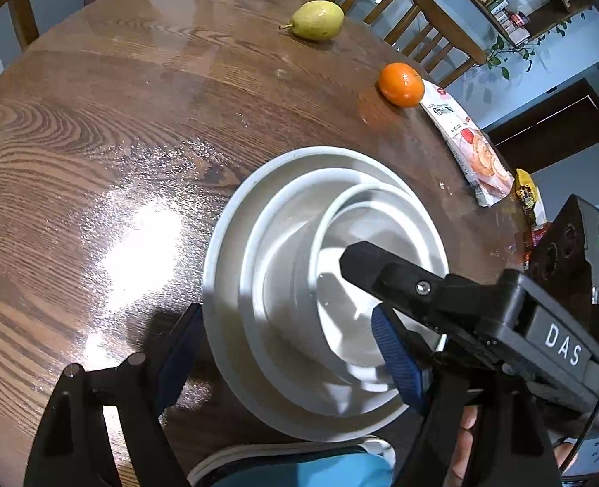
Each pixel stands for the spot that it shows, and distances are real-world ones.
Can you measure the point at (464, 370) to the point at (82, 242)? 18 centimeters
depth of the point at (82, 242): 10 centimeters
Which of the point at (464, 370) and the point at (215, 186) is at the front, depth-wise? The point at (464, 370)
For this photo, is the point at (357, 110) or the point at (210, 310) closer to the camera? The point at (210, 310)
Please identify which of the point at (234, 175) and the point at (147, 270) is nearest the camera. The point at (147, 270)
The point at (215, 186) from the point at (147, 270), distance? 6 centimeters
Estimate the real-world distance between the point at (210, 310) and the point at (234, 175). 10 centimeters
